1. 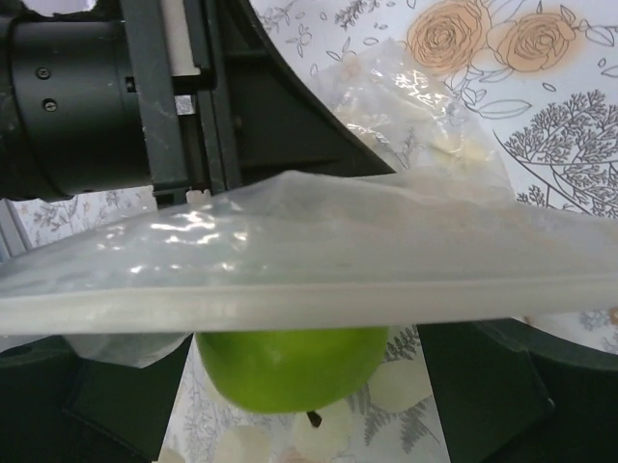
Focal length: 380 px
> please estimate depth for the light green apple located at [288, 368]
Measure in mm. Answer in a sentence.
The distance from the camera to the light green apple located at [288, 368] comes out to 118 mm.
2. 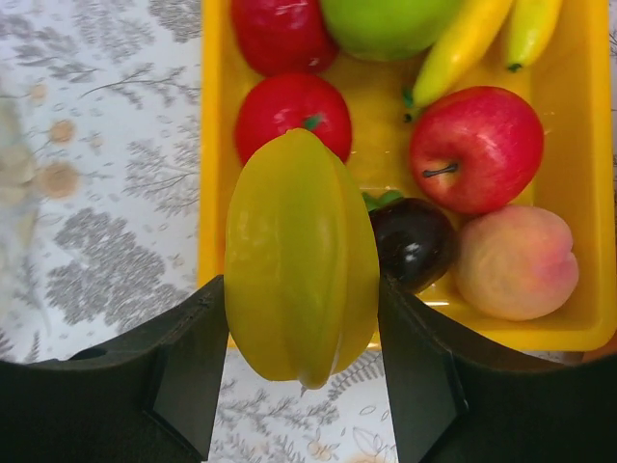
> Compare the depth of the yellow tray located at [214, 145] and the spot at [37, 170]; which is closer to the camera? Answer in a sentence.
Checking the yellow tray located at [214, 145] against the spot at [37, 170], the one with less depth is the yellow tray located at [214, 145].
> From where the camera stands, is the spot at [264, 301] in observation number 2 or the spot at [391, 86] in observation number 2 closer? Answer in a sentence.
In the comparison between the spot at [264, 301] in observation number 2 and the spot at [391, 86] in observation number 2, the closer to the camera is the spot at [264, 301] in observation number 2.
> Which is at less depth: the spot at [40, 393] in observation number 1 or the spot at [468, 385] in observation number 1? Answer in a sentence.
Weighing the spot at [40, 393] in observation number 1 against the spot at [468, 385] in observation number 1 for camera distance, the nearer is the spot at [40, 393] in observation number 1.
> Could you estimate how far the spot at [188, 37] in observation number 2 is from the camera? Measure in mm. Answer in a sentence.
The distance between the lens and the spot at [188, 37] in observation number 2 is 296 mm.
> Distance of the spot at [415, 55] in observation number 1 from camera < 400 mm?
yep
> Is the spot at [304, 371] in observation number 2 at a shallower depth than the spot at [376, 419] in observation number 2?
yep
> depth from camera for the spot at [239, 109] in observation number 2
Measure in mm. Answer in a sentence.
As far as I can tell, the spot at [239, 109] in observation number 2 is 260 mm from the camera.
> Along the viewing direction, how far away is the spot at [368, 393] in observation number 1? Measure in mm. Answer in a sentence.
Along the camera's viewing axis, the spot at [368, 393] in observation number 1 is 183 mm out.
